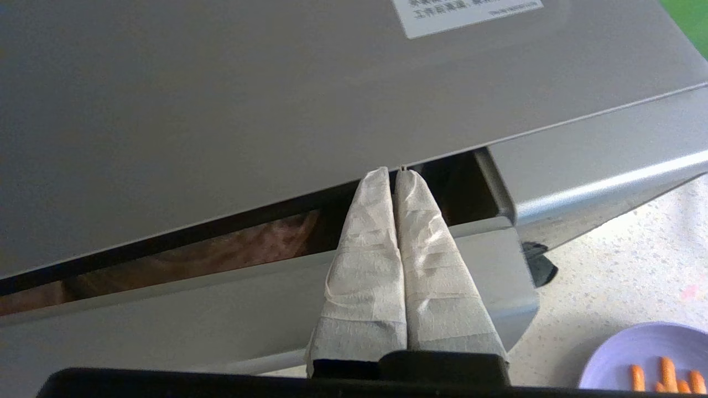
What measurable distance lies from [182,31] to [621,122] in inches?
7.11

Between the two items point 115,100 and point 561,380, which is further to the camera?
point 561,380

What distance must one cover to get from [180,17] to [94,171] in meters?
0.079

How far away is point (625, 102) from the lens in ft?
0.415

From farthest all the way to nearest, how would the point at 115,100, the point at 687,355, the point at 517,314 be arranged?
the point at 687,355 > the point at 115,100 > the point at 517,314

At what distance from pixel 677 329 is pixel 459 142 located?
0.389 metres

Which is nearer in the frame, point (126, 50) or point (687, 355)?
point (126, 50)

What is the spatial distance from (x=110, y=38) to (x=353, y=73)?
113mm

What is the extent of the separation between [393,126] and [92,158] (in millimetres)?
118

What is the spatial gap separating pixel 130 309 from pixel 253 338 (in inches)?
1.72

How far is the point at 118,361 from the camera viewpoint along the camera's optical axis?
0.112m

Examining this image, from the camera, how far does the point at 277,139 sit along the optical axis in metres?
0.134

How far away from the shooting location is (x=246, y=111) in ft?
0.457

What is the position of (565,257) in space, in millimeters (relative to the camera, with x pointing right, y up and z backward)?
(233, -62, -393)

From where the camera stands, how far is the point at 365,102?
0.136 meters

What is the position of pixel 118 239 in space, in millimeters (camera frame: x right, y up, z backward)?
(-84, -14, -126)

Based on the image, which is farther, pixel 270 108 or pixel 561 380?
pixel 561 380

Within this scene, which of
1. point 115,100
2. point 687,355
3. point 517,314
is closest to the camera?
point 517,314

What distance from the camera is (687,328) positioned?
0.348 metres

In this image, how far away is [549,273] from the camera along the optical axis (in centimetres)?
37.7

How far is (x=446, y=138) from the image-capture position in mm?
128

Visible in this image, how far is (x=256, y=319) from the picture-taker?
11.4 cm

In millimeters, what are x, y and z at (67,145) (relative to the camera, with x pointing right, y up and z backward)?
(-115, 23, -142)
